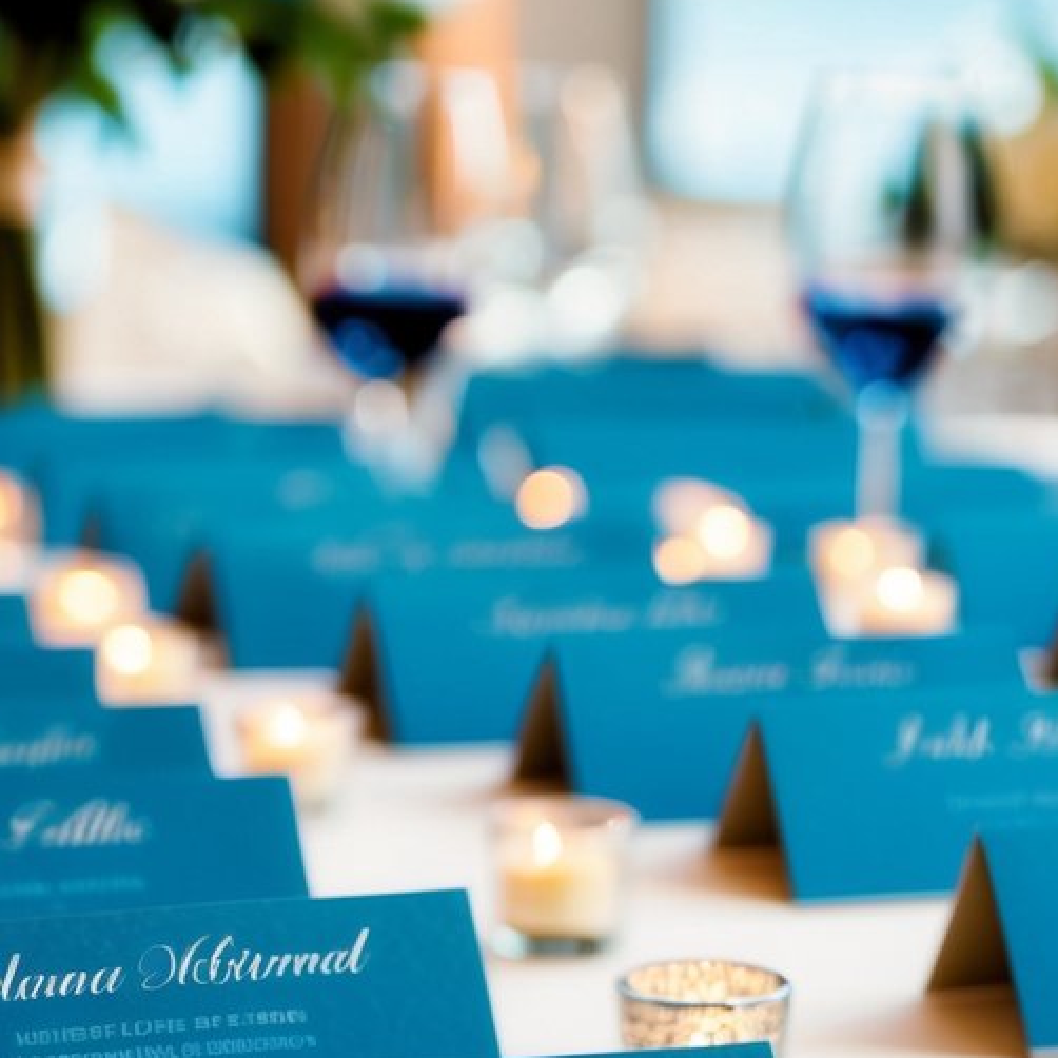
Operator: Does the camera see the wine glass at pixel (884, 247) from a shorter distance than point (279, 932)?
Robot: No
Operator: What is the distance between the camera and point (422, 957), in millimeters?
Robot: The camera is 1316 mm from point (422, 957).
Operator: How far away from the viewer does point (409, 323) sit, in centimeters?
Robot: Estimated at 197.3 cm.
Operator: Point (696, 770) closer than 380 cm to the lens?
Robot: Yes
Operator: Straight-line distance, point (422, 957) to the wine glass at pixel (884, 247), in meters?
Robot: Roughly 0.587 m in a straight line.
